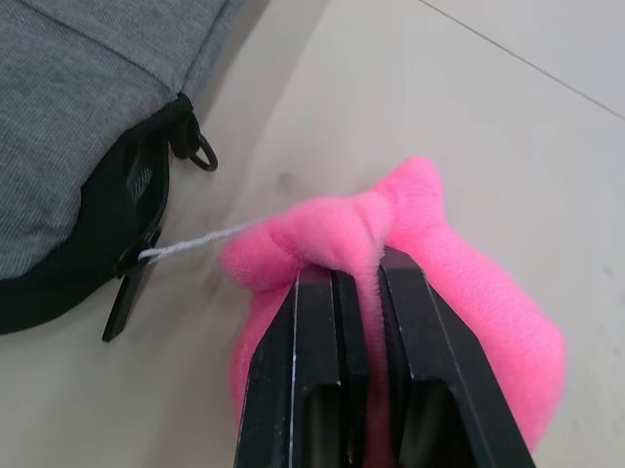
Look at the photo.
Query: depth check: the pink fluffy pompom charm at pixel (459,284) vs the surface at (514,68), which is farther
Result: The surface at (514,68).
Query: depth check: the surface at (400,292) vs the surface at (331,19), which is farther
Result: The surface at (331,19).
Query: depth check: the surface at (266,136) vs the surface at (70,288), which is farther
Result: The surface at (266,136).
